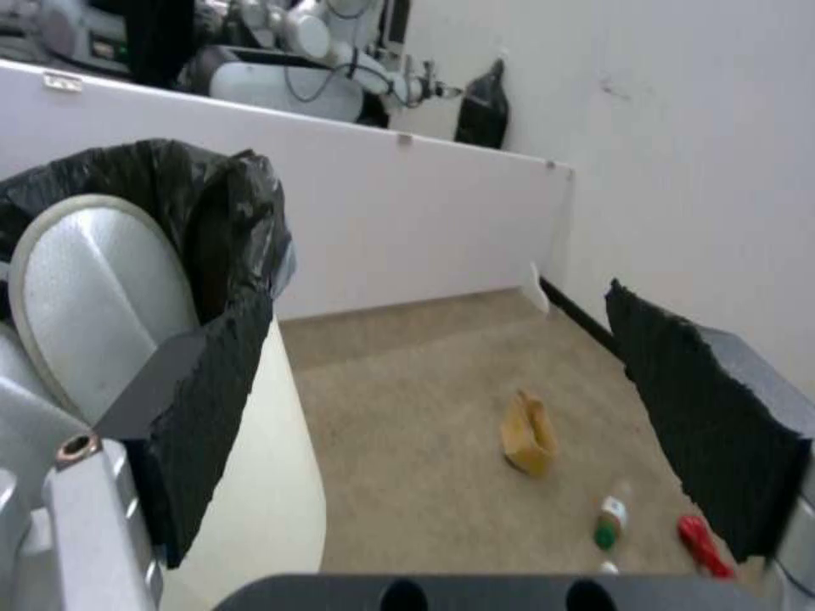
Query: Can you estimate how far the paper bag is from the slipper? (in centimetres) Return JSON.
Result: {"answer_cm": 88}
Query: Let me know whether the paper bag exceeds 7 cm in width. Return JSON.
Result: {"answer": true}
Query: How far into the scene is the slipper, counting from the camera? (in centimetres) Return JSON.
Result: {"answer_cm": 28}
